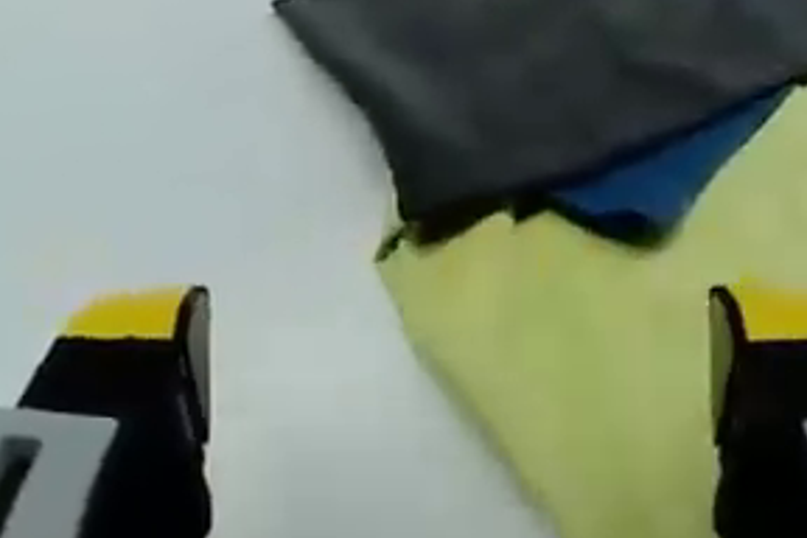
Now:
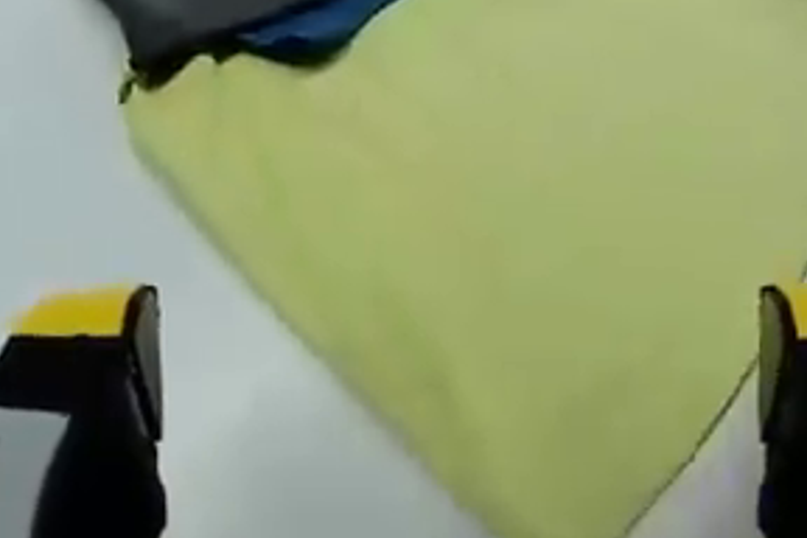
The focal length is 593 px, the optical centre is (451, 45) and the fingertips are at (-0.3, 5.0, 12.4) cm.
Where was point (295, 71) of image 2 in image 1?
[621, 250]
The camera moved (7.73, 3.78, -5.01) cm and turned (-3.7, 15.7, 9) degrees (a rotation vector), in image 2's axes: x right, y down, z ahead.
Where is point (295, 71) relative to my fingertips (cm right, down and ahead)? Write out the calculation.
Same point in image 1: (621, 250)
Lens distortion: too large to triangulate
Estimated depth ≈ 23.7 cm
Right of the camera ≈ -6.4 cm
Down from the camera ≈ 1.1 cm
Offset = (right, down, depth) - fingertips = (-6.4, 1.1, 23.7) - (-0.3, 5.0, 12.4) = (-6.1, -3.9, 11.3) cm
Would the fingertips close on that exact spot? no
